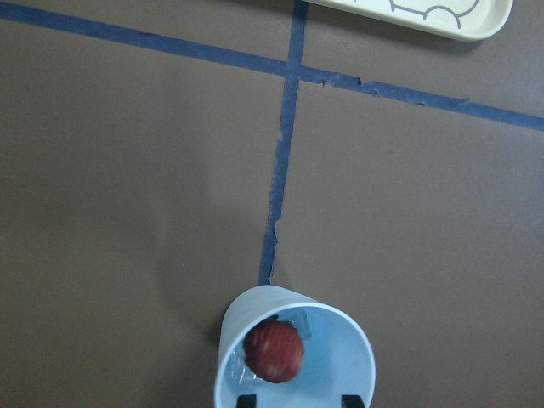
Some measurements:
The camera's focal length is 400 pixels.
The point at (135,113) is at a depth of 24.2 centimetres.
Seen from the camera, the point at (279,63) lies at a depth of 26.1 centimetres.
The point at (242,29) is at a depth of 25.5 centimetres.
The point at (273,304) sits 19.4 centimetres from the camera.
